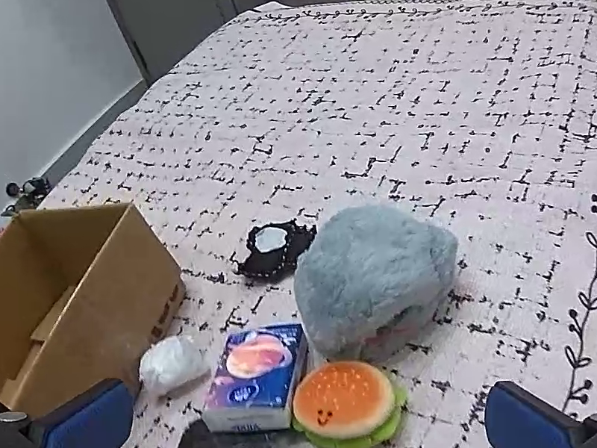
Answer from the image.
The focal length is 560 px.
[request] In the picture, would the white crumpled wad be moved right or left to get to the fluffy blue-grey plush located at (370, 279)?
[reply] Right.
[request] From the camera's view, to reach the burger plush located at (347, 402), which way must the blue tissue pack travel horizontally?
[reply] Right.
[request] Does the white crumpled wad have a width smaller than 2cm?
[reply] No.
[request] The white crumpled wad is the goal: which vertical direction on screen gets the fluffy blue-grey plush located at (370, 279) there?
[reply] Down.
[request] To reach the blue tissue pack, which vertical direction in the picture must the fluffy blue-grey plush located at (370, 279) travel?
[reply] Down.
[request] With respect to the fluffy blue-grey plush located at (370, 279), does the burger plush located at (347, 402) appear down or up in the frame?
[reply] Down.
